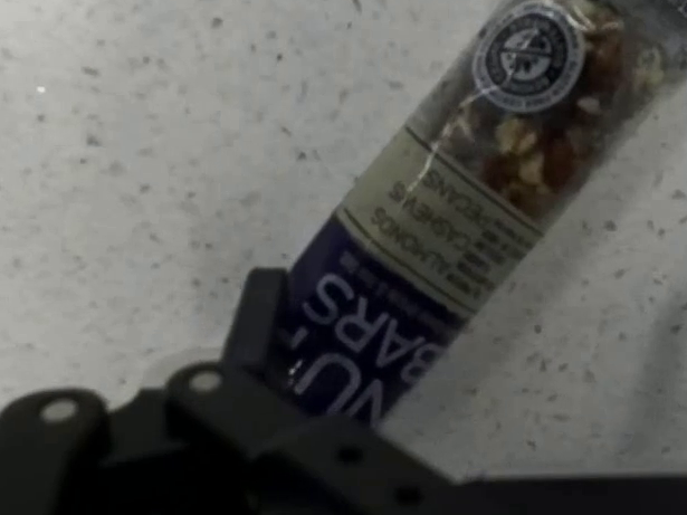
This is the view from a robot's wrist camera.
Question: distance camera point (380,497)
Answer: Around 8.4 cm

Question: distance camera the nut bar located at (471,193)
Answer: Around 15.0 cm

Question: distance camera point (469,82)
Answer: Around 14.8 cm

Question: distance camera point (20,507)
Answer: Around 9.0 cm

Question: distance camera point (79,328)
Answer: Around 17.4 cm

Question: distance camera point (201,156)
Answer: Around 16.2 cm

